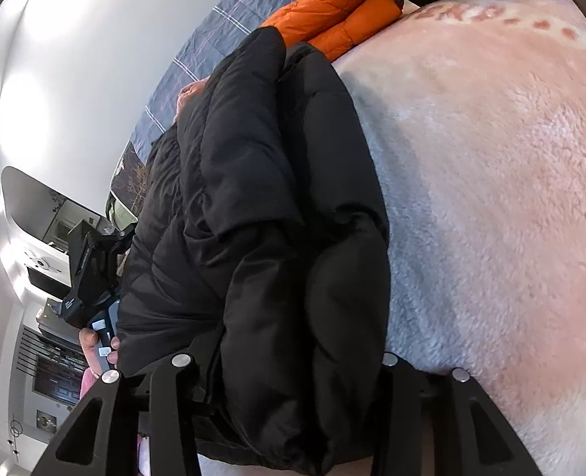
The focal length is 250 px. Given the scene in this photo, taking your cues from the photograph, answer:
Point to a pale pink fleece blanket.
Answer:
[496,187]

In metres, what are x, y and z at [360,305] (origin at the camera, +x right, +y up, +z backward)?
(0.019, -0.018, -0.066)

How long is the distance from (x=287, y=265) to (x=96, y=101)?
1741 mm

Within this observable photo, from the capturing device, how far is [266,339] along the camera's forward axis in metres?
0.070

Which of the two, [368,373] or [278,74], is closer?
[368,373]

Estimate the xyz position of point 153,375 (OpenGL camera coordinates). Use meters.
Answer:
(-0.045, -0.044, -0.063)

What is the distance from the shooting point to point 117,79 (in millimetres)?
952

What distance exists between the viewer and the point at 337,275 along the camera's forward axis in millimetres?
69

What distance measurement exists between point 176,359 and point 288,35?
0.981ft

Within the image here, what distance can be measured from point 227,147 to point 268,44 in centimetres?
8.9

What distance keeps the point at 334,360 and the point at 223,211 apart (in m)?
0.061

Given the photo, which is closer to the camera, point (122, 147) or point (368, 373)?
point (368, 373)

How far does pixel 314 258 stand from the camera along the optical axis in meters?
0.081

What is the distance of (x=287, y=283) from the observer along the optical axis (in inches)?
3.09

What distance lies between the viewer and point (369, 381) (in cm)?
6.2

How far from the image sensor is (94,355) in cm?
19.1

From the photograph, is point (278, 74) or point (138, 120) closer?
point (278, 74)

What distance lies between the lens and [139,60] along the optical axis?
0.903m
